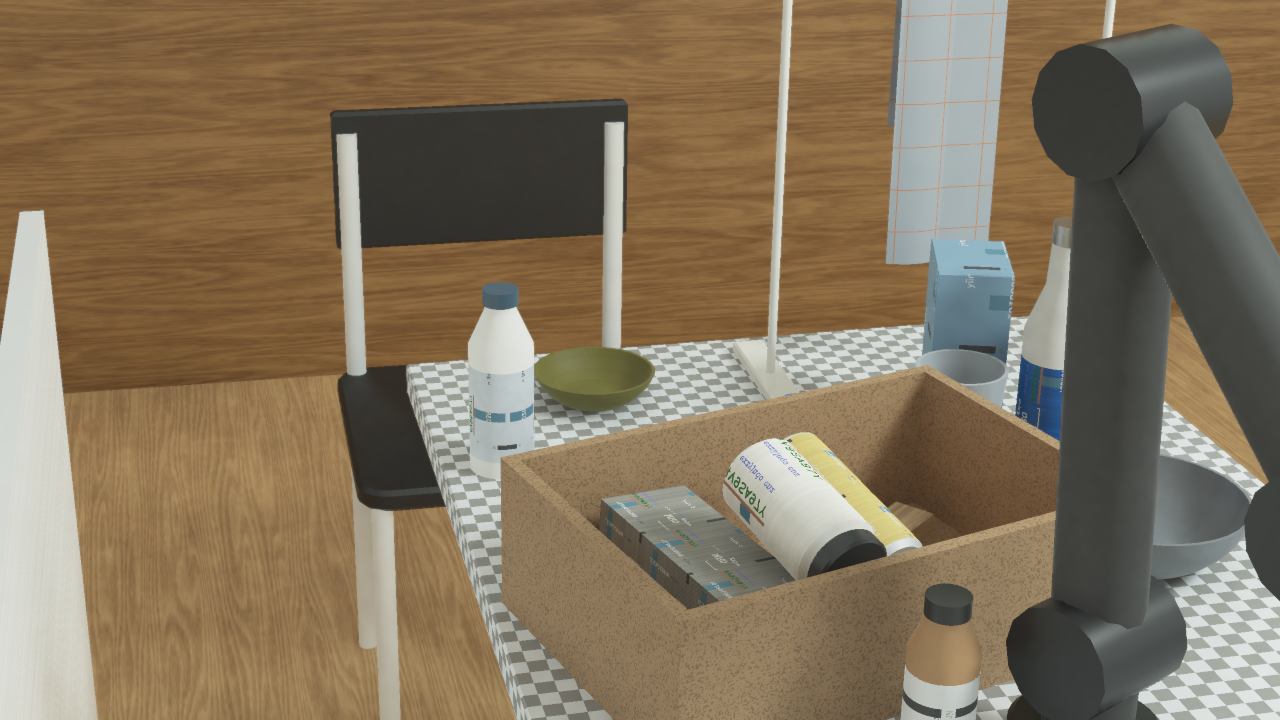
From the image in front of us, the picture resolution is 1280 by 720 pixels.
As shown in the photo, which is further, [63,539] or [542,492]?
[63,539]

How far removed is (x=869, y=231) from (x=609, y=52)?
698 mm

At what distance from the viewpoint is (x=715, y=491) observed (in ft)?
4.907

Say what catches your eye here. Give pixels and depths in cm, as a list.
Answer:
- bowl (594, 377): 182.0 cm
- jar (797, 511): 129.0 cm

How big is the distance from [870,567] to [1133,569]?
169 millimetres

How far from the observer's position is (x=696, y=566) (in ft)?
4.359

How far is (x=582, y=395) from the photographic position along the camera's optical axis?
172.9cm

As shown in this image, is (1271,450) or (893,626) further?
(893,626)

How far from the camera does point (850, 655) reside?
127.3 cm

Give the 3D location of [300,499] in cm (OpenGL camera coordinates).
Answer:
(-60.6, -24.9, -347.4)

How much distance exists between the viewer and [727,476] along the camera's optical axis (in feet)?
4.397

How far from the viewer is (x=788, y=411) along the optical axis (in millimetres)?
1503

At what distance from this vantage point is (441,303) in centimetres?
398.3

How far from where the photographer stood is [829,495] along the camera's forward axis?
4.264ft

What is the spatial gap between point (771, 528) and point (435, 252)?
2704 mm

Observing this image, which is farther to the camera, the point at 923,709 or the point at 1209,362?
the point at 923,709

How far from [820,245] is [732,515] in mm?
2648

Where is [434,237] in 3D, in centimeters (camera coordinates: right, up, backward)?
(-29.5, 17.6, -279.1)
